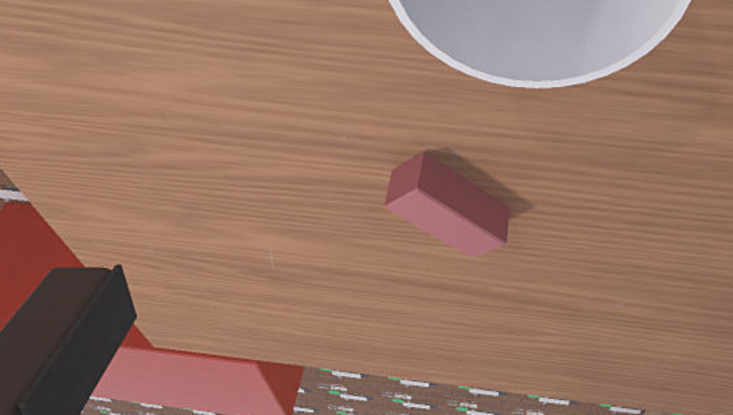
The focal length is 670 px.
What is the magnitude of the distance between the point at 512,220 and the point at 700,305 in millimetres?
176

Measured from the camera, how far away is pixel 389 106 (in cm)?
37.5

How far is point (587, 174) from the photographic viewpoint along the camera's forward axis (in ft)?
1.278

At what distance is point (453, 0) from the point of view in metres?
0.218

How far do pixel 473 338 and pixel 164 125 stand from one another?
335mm

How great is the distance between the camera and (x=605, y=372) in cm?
62.8

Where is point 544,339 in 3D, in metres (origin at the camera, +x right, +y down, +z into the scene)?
(0.158, 0.117, 0.590)

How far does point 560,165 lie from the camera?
1.271 feet

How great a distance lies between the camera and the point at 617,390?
65.8cm

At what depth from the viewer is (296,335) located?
0.684m

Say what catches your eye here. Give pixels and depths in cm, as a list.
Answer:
- block (448, 206): 39.6 cm

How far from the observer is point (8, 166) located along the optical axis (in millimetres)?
511

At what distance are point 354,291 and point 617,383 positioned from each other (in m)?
0.281

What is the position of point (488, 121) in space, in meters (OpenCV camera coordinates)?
(0.068, -0.048, 0.368)
